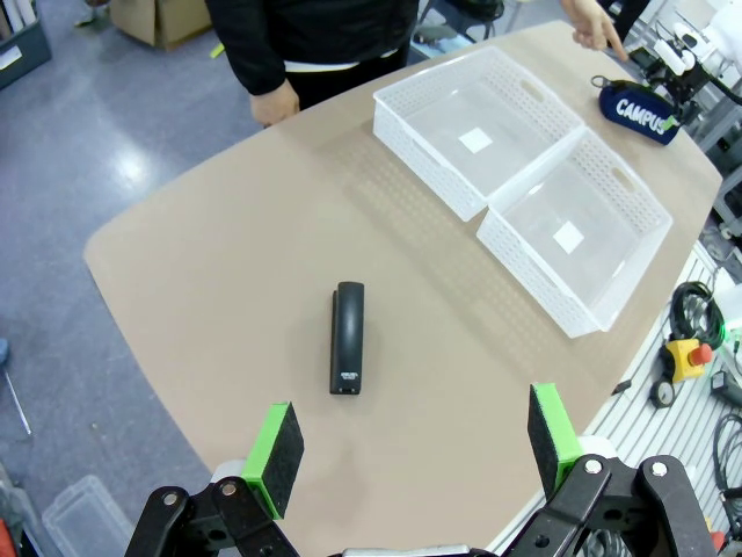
Q: So how long's the stapler located at column 346, row 339? [millimeters] Roughly is fine. Number only.
A: 115
